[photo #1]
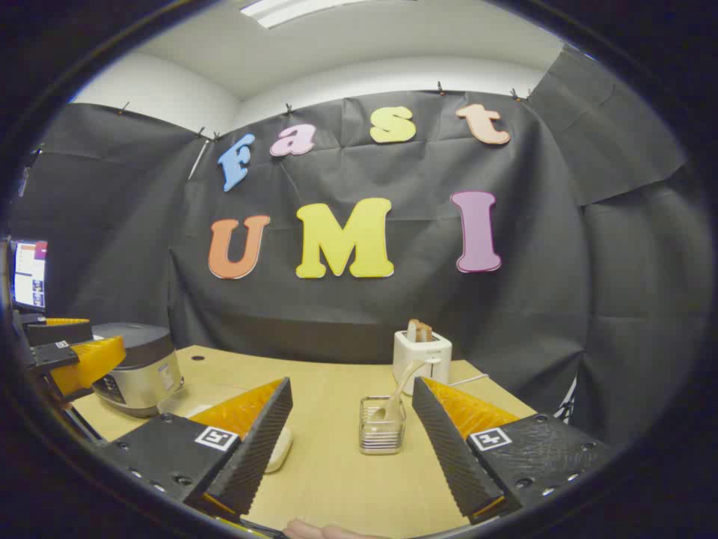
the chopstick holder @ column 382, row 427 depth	12.2 in
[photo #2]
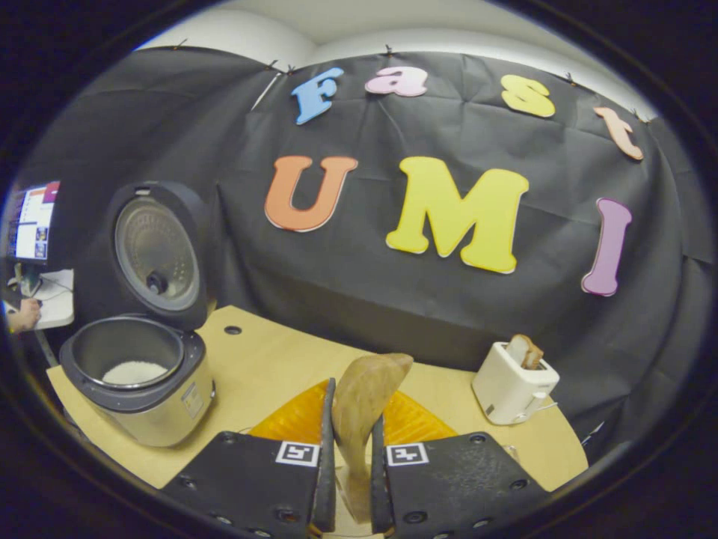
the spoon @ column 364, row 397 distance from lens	3.8 in
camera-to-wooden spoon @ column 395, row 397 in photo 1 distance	14.1 in
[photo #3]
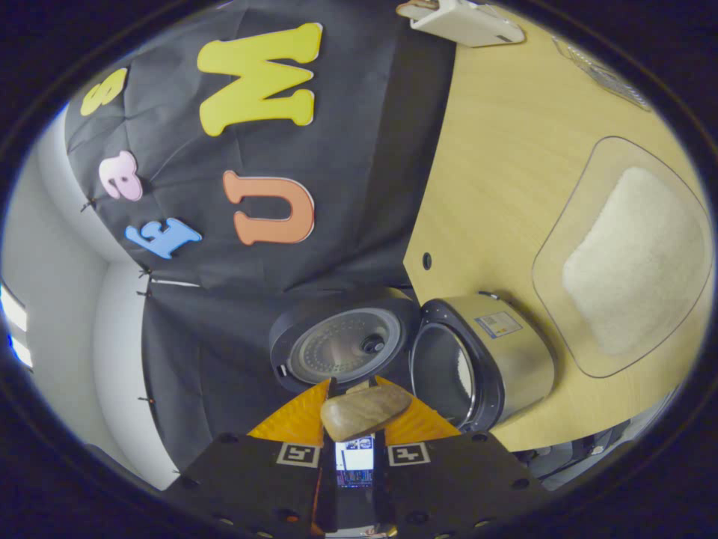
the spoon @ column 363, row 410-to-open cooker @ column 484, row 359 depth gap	7.3 in
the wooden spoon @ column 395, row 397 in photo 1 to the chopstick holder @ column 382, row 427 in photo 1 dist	2.5 in
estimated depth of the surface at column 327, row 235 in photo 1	35.6 in
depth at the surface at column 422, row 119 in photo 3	21.8 in
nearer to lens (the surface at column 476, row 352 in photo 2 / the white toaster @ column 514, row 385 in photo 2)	the white toaster @ column 514, row 385 in photo 2
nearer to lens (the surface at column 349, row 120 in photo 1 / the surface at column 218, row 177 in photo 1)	the surface at column 349, row 120 in photo 1
